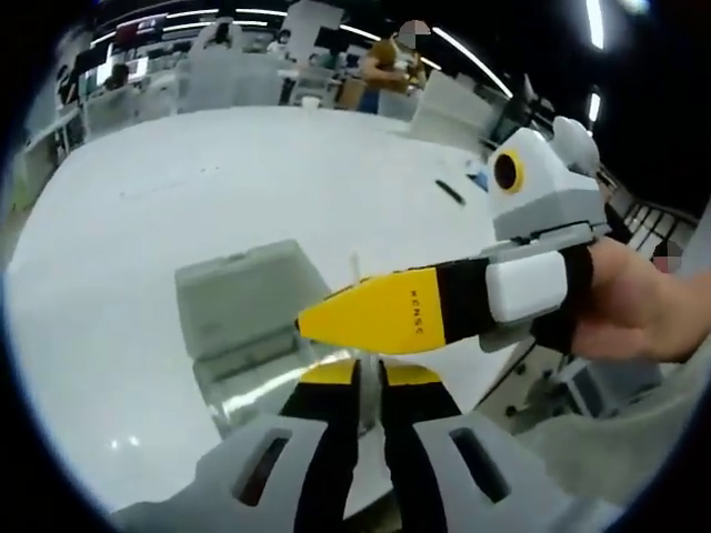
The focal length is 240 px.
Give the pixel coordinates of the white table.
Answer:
[222, 189]

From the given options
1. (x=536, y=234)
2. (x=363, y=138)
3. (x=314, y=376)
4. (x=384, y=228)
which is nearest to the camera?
(x=314, y=376)

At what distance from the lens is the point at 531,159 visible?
0.332 ft

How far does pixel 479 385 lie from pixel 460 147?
56.48 inches

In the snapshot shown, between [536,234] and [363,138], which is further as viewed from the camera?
[363,138]

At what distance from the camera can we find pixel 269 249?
0.923ft

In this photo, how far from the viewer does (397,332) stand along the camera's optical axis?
6.5 cm

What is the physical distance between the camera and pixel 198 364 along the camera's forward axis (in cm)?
14.9

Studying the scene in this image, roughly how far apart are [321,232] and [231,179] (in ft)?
0.75

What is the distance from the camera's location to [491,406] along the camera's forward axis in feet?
3.27

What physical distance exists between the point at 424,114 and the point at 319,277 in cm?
103.4

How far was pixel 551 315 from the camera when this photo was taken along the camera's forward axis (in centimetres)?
11.5

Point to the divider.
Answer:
[356, 269]

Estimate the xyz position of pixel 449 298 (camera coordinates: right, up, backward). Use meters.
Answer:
(0.024, -0.011, -0.064)

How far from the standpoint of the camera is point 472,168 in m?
1.00

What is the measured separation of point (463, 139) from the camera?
1261mm

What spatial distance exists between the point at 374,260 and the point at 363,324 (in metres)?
0.30

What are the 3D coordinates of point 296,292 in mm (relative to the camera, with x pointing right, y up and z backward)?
(-79, -39, -260)

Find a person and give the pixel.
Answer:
[391,58]

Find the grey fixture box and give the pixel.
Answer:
[239, 305]
